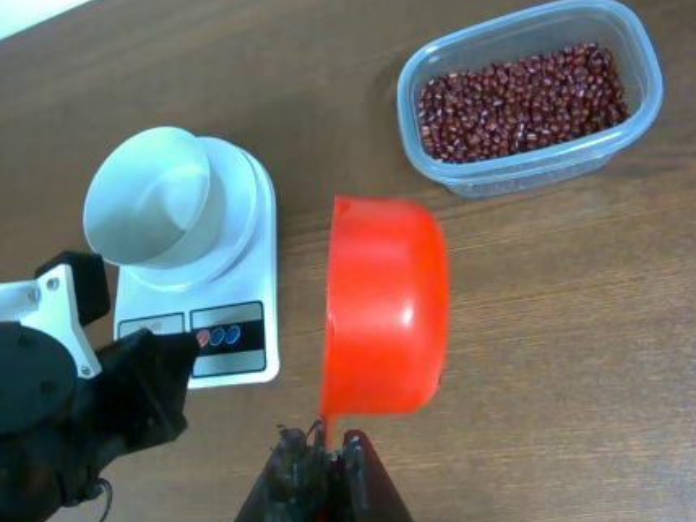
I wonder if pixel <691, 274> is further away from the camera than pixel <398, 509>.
yes
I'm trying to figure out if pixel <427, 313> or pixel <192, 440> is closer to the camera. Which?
pixel <427, 313>
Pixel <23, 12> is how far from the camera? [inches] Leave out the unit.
27.0
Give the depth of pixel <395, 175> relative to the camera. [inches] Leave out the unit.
17.5
